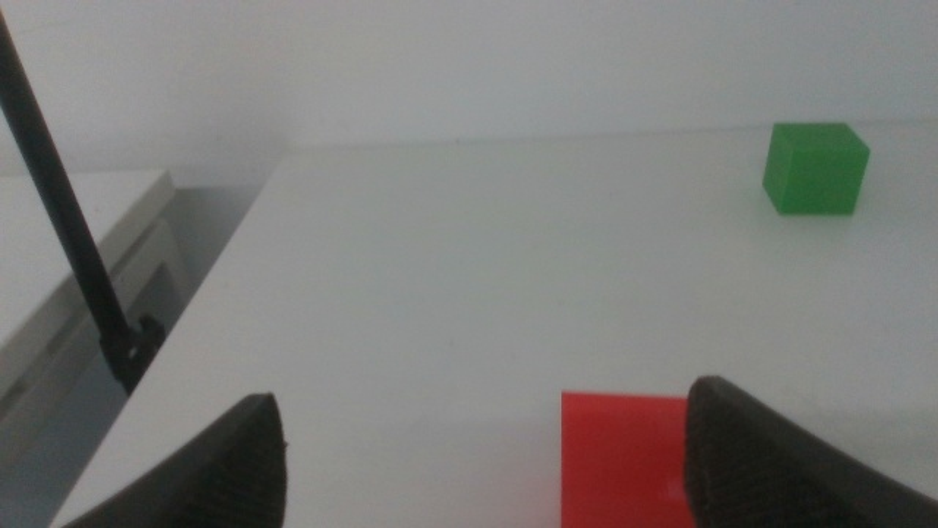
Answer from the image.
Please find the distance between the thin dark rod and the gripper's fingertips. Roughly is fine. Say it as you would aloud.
Thirty-four centimetres
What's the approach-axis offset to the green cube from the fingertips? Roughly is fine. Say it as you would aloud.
Thirty-five centimetres
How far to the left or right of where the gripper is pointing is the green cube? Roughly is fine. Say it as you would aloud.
Twenty-four centimetres to the right
